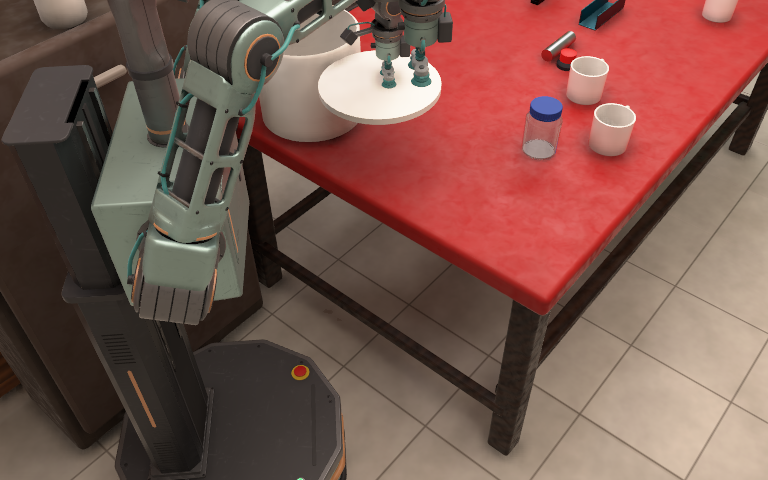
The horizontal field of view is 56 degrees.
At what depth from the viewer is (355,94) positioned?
1.54 m

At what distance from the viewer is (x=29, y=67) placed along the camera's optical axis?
4.387 feet

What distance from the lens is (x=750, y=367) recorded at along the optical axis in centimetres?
220.9

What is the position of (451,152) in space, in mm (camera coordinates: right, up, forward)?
(164, 213, 1752)

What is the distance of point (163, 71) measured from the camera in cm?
104.3

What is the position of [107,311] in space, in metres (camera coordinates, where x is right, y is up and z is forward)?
(-0.487, -0.126, 1.270)

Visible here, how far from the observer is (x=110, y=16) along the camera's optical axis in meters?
1.43

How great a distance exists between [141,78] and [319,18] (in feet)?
0.92

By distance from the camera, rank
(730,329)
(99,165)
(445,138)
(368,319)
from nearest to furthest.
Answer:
(99,165)
(445,138)
(368,319)
(730,329)

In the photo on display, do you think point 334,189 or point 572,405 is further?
point 572,405

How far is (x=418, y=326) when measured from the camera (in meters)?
2.33

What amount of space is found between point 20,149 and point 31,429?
135.6cm

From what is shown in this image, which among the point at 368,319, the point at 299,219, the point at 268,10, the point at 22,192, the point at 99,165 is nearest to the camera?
the point at 268,10

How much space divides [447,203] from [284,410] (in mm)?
683

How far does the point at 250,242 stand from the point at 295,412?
21.33 inches

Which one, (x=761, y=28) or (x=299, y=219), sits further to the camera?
(x=299, y=219)

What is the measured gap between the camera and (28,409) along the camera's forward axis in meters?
2.13

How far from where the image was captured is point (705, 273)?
2480 mm

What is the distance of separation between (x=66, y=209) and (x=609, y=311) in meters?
1.78

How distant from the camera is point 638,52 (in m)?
2.06

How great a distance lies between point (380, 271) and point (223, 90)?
1663 mm

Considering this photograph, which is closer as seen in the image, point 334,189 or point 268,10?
point 268,10

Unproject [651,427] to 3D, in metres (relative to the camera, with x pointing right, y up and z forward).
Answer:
(0.768, -0.538, 2.070)
